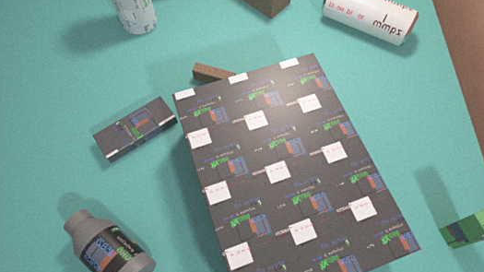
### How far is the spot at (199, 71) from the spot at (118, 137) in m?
0.139 m

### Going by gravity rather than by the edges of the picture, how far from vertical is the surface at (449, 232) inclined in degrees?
0°

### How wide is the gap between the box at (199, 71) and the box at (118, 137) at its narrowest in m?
0.056 m

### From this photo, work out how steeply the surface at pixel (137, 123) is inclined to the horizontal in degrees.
0°

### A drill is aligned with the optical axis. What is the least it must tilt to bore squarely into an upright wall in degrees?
64°

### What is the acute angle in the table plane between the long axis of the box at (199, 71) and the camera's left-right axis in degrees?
19°

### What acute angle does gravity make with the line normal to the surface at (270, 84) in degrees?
0°

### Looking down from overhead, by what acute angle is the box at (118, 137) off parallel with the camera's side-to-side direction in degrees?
36°

